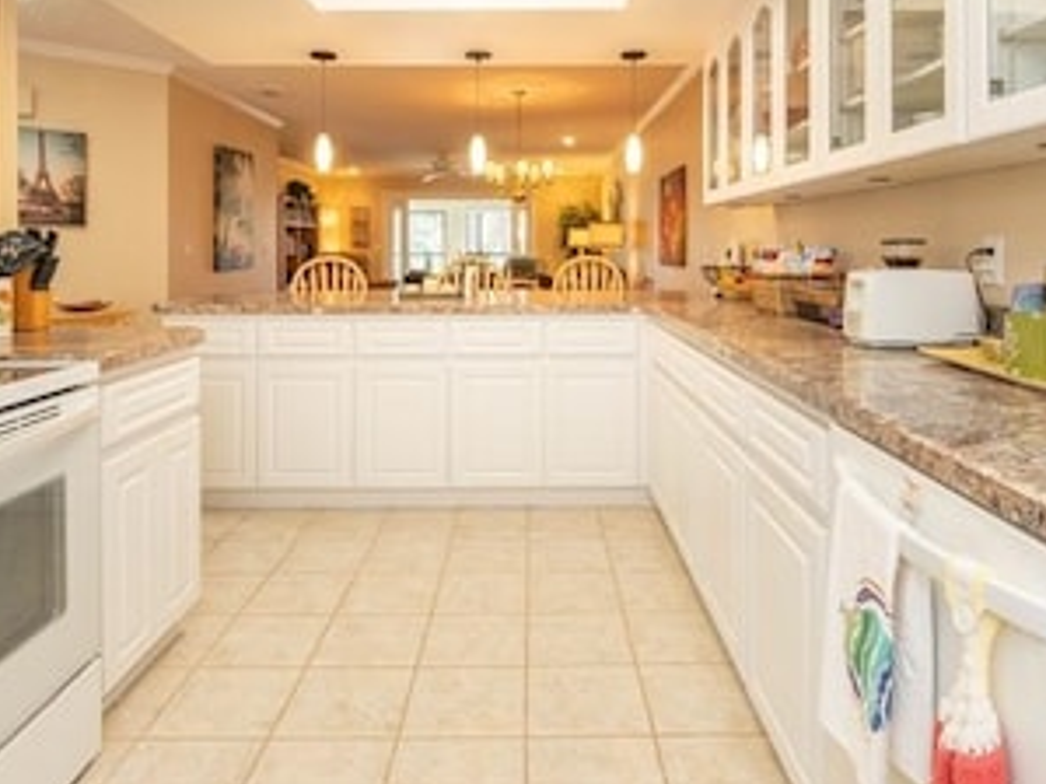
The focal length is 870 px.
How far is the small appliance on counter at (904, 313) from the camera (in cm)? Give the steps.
Endpoints: (842, 309), (983, 309)
Real size ≈ 35.2 cm
Size in the image = 983 - 842 = 141 px
Depth = focal length * real size / size in the image = 870 * 35.2 / 141 = 217.2 cm
